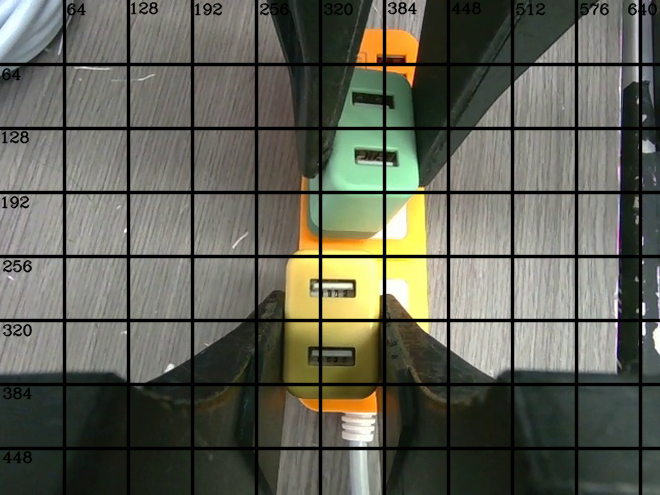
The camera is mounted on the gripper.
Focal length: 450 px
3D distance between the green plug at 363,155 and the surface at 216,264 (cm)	10
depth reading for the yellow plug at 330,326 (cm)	12
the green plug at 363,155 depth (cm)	12
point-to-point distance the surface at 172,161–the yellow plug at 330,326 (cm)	13
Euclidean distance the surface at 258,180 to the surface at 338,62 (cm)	12
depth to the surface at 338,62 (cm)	9
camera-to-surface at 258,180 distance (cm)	21
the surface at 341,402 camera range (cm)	13
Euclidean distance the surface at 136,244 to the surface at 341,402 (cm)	12
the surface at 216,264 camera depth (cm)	20
